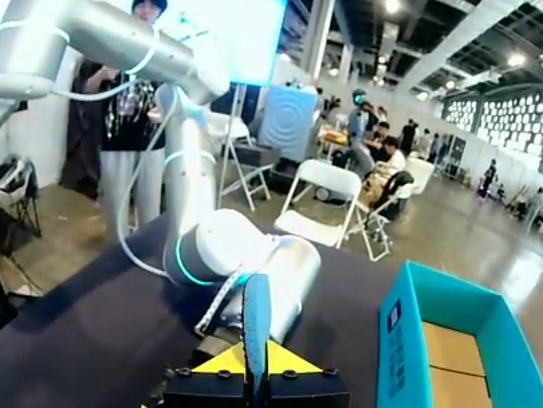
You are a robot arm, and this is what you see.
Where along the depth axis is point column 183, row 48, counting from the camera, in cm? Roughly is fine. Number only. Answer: 47
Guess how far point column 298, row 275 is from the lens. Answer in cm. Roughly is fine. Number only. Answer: 42
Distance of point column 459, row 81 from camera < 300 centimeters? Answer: no
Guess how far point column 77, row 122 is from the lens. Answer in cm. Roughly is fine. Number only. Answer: 241
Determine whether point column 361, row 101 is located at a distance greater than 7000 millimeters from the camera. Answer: no
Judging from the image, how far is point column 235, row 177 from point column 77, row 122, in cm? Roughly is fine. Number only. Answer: 201
